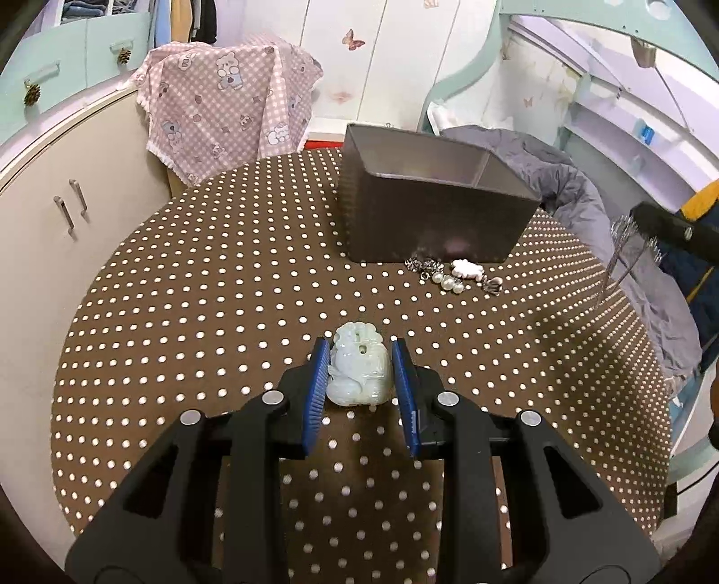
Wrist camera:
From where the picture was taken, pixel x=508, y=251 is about 21.1 centimetres away.
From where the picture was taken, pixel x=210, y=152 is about 77.5 centimetres away.
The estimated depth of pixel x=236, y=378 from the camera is 12.1 centimetres.
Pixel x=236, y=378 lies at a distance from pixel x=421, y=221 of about 14.1 centimetres.
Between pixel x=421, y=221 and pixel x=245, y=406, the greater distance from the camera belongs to pixel x=421, y=221.
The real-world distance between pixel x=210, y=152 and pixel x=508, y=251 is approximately 94.2 centimetres.
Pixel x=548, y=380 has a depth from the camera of 14.8 centimetres.
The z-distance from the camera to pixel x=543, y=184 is 94.6 centimetres.
